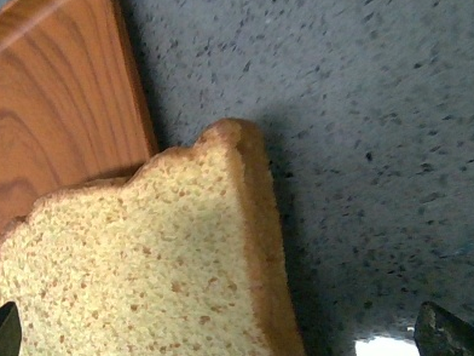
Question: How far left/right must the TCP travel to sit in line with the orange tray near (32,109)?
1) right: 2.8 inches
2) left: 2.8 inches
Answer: 2)

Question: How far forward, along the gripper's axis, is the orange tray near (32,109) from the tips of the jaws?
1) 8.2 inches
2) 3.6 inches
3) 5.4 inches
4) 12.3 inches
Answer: 3)

